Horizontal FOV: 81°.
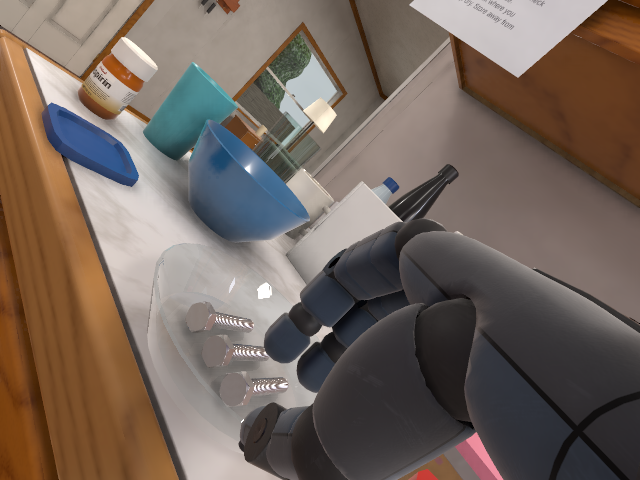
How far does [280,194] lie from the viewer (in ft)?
1.549

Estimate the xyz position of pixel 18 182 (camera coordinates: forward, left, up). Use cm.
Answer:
(25.0, 20.2, 3.8)

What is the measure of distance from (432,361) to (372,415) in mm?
16

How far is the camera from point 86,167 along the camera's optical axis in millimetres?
280

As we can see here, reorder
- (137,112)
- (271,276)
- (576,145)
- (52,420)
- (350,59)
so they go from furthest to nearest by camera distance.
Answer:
(350,59)
(137,112)
(576,145)
(271,276)
(52,420)

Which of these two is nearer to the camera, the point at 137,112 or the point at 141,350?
the point at 141,350

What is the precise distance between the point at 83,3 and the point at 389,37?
290.7 cm

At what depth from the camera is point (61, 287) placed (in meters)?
0.197

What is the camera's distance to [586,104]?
539 millimetres

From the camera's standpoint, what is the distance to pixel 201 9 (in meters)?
3.407

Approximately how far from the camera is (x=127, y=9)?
3.101m

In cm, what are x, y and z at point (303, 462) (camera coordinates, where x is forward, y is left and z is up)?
(8.3, 0.4, -5.0)

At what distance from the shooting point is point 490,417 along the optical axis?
55 mm

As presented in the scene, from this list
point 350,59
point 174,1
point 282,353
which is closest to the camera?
point 282,353

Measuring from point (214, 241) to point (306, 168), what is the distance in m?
5.519

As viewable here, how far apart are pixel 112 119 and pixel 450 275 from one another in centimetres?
41.3

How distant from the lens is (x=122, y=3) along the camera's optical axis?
10.019 feet

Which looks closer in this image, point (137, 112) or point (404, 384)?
point (404, 384)

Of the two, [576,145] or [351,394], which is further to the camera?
[576,145]

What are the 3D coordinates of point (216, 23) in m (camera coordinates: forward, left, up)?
(3.563, 0.987, 2.065)

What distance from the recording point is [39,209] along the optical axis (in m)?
0.229

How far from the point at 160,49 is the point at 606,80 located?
12.551 feet

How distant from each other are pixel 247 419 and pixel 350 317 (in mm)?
53
